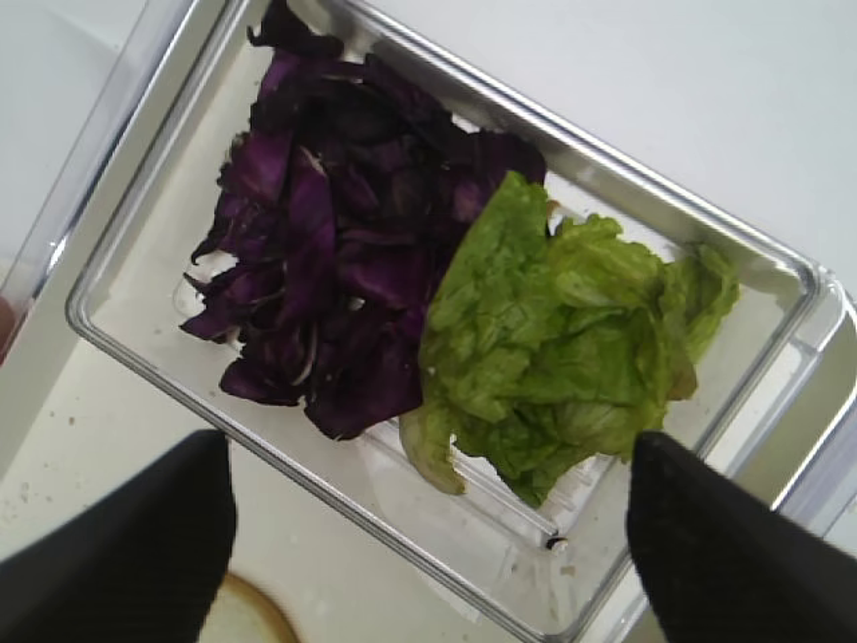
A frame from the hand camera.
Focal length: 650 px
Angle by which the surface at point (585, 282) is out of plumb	75 degrees
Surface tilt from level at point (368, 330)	27 degrees
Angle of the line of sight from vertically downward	10 degrees
